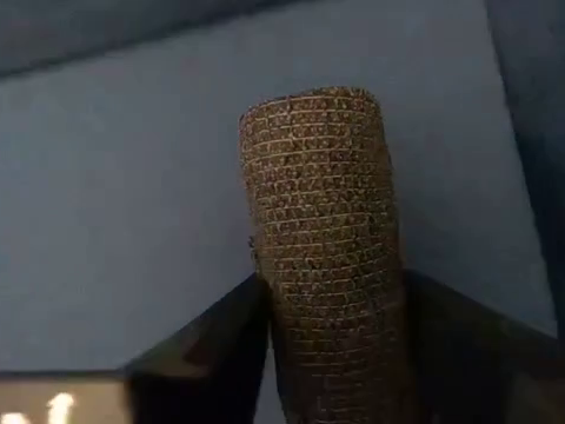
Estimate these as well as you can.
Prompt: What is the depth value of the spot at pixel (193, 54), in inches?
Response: Its depth is about 5.9 in.

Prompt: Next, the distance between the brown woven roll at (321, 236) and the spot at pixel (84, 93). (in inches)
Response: I get 4.9 in.

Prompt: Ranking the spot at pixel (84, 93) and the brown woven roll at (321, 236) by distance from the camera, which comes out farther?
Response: The spot at pixel (84, 93), I'd say.

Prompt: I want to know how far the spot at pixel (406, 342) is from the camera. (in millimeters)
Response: Close to 91 mm.

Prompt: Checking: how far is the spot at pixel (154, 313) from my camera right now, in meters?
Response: It's 0.153 m away.

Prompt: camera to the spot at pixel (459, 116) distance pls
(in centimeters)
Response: The depth is 13.4 cm.

